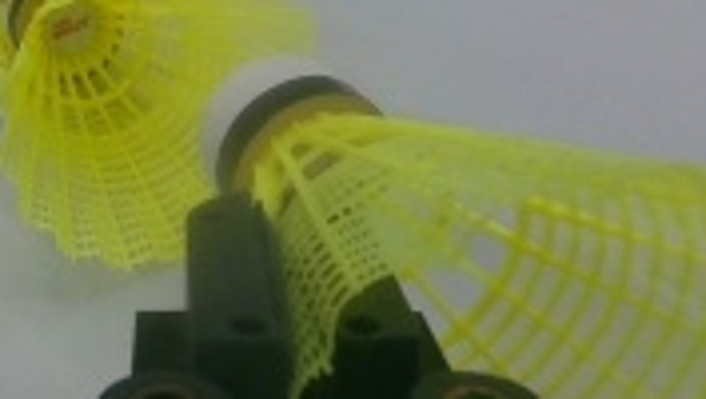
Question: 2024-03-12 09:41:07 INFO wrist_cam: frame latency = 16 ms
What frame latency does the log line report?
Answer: The log line reports a frame latency of 16 ms.

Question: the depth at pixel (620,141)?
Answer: 7.9 inches

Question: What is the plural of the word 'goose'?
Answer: The plural of 'goose' is 'geese'.

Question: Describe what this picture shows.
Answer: Two bright yellow plastic shuttlecocks lie on a plain pale grey surface, with a dark gripper's jaws up against the nearer one.

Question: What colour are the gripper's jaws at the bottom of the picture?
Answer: The gripper's jaws are black.

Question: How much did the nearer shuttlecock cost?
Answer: Can't tell from the photo.

